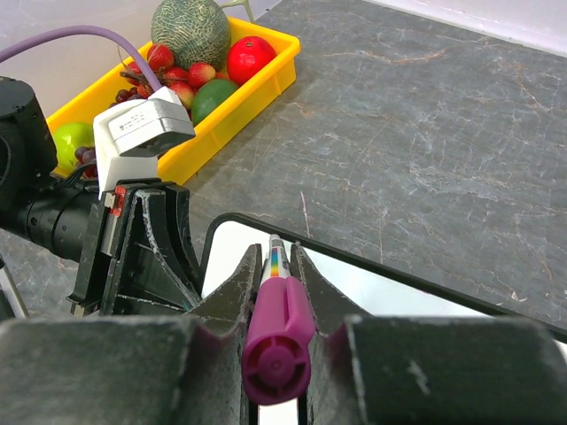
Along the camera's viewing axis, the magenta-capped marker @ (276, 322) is 7.5 cm out.
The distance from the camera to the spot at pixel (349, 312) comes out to 8.1 cm.
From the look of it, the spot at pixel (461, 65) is 47.8 cm from the camera.
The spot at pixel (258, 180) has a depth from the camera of 44.6 cm.
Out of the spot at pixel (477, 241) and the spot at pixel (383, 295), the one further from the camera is the spot at pixel (477, 241).
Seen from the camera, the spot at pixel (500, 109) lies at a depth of 42.6 cm.
